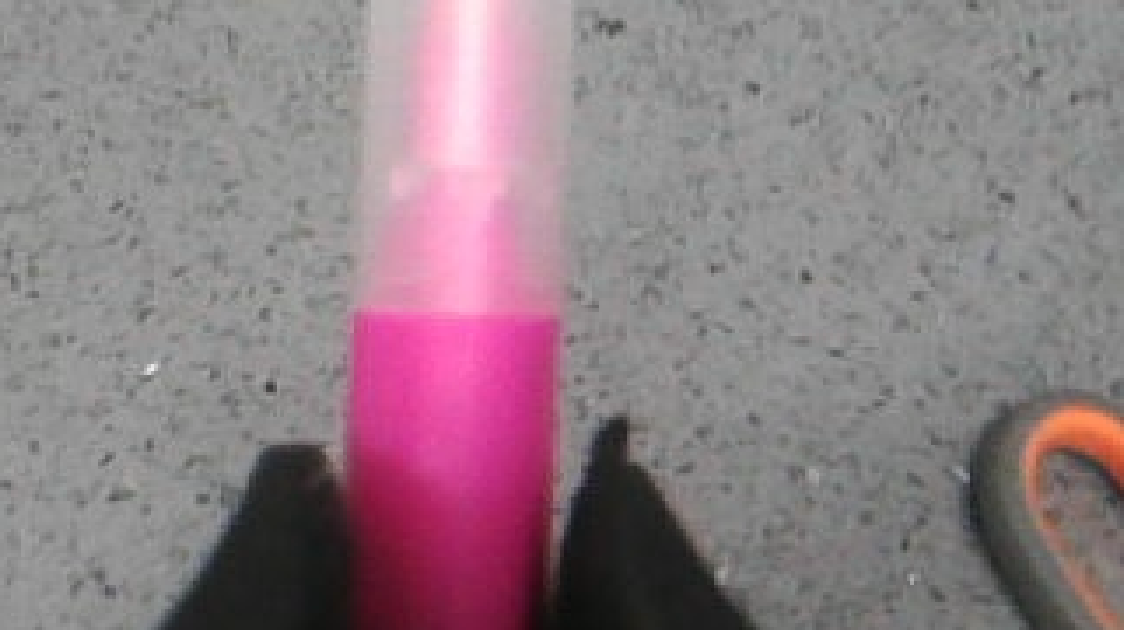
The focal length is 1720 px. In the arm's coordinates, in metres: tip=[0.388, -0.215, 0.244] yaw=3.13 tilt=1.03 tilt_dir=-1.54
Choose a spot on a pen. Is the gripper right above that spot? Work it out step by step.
Pen: at (460, 481)
Where the gripper would land: (454, 585)
Gap right in the picture ~ 0.001 m
Gap up in the picture ~ 0.000 m
Picture right, in the arm's axes = (cos(yaw), sin(yaw)) = (cos(3.13), sin(3.13)) = (-1.000, 0.012)
Picture up, in the arm's axes = (-sin(yaw), cos(yaw)) = (-0.012, -1.000)
Move = gap right * picture right + gap up * picture up = 0.001 * (-1.000, 0.012) + 0.000 * (-0.012, -1.000) = (-0.001, 0.000) m
Target = tip + move = (0.388, -0.215) + (-0.001, 0.000) = (0.387, -0.215) m
Distance to move = sqrt((-0.001)**2 + 0.000**2) = 0.001 m
Lined up (within 0.02 m)? 0.001 < 0.02, so yes
